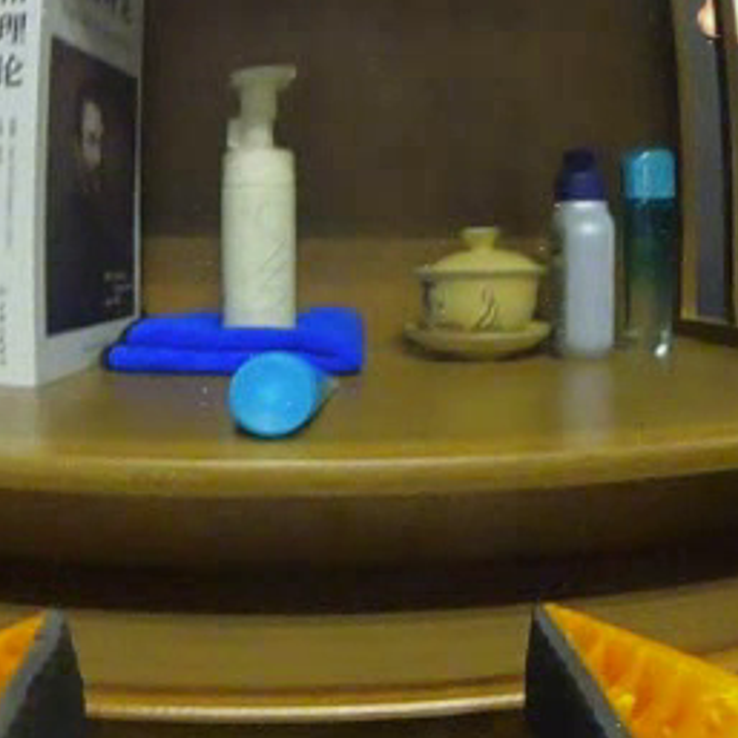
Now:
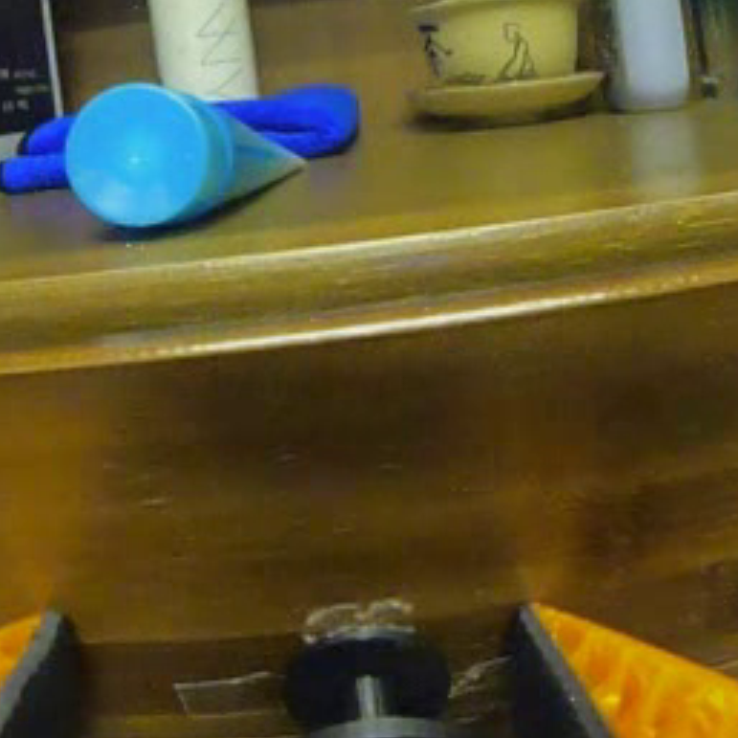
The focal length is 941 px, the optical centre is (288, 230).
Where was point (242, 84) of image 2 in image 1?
[285, 309]
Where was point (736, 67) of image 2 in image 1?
[653, 323]
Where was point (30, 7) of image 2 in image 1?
[127, 219]
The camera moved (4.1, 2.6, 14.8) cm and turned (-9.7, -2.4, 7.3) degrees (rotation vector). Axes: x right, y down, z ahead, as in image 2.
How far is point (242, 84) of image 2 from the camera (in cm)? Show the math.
Match in image 1: (285, 309)
Lens distortion: too large to triangulate
Estimated depth ≈ 40.6 cm
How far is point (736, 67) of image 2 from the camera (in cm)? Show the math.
Match in image 1: (653, 323)
Lens distortion: too large to triangulate
Estimated depth ≈ 40.6 cm
